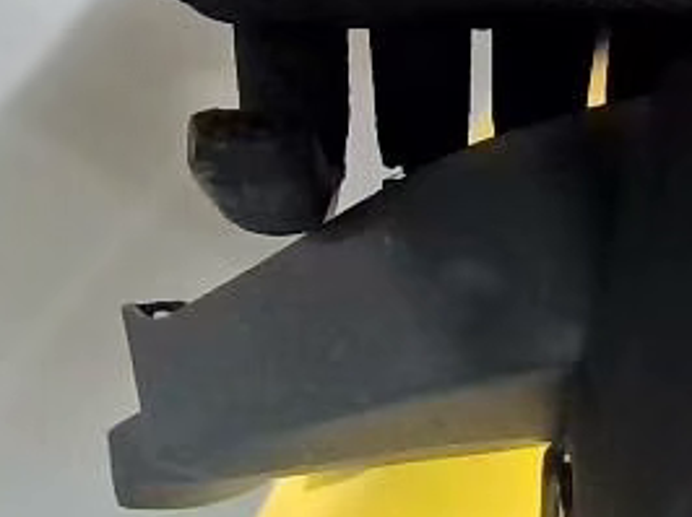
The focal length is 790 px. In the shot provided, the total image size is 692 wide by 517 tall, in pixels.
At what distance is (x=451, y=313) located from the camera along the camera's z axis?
0.305 ft

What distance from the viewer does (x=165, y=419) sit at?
0.434ft

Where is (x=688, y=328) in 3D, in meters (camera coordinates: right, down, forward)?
(0.030, 0.006, 0.066)

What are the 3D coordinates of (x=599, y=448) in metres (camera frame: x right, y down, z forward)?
(0.026, 0.019, 0.080)

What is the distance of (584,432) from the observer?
0.083 meters

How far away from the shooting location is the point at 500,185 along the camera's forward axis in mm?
89

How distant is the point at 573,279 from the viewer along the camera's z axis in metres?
0.082

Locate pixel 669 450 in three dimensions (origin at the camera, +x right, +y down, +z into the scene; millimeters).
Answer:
(30, 18, 71)

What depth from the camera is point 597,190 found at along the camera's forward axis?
0.080 metres

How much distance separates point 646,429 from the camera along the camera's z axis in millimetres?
73

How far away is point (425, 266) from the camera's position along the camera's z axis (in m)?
0.096

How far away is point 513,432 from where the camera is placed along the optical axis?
9.4cm
